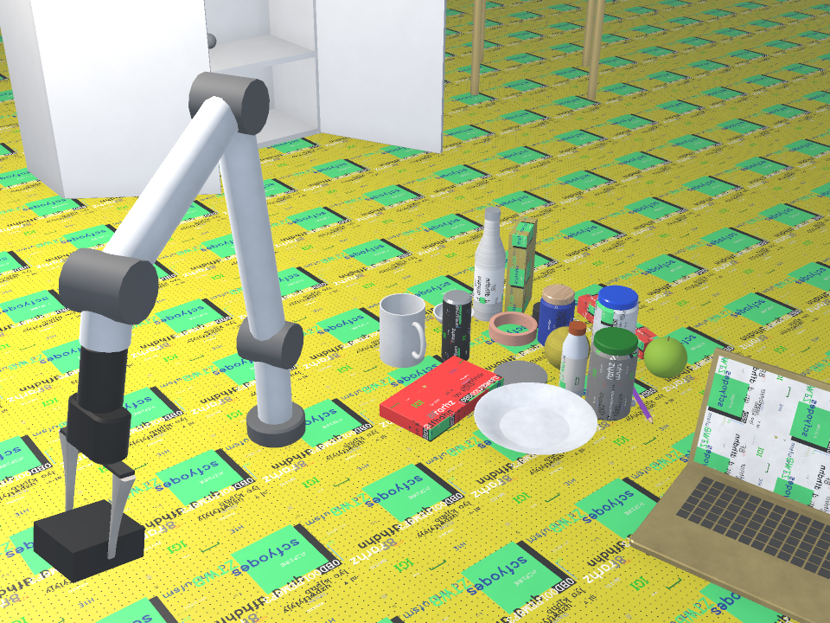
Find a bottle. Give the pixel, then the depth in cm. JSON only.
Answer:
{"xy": [574, 359], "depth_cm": 175.7}

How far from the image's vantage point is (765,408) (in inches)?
59.97

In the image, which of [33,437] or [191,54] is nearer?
[33,437]

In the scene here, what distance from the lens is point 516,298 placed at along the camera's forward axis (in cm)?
202.5

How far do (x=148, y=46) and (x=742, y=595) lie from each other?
177.4 cm

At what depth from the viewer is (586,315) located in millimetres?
2039

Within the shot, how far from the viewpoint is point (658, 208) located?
99.44 inches

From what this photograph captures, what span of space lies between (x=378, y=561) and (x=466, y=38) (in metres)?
2.878

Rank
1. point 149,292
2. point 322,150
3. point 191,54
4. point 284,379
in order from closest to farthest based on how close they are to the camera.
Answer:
point 149,292, point 284,379, point 191,54, point 322,150

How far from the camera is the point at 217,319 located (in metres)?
2.025

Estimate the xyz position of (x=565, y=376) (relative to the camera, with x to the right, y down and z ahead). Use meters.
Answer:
(0.265, 0.115, 1.783)

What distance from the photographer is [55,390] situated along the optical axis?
1801 millimetres

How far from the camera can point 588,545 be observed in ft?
4.826

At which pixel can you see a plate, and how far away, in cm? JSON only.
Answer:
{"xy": [535, 418], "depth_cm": 173.7}

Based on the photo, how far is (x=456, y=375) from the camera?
180.9 centimetres

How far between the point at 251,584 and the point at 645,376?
0.840 m

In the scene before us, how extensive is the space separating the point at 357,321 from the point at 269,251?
21.81 inches

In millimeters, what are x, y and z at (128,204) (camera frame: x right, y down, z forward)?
(-713, -266, 2514)

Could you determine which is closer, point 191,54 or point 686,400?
point 686,400
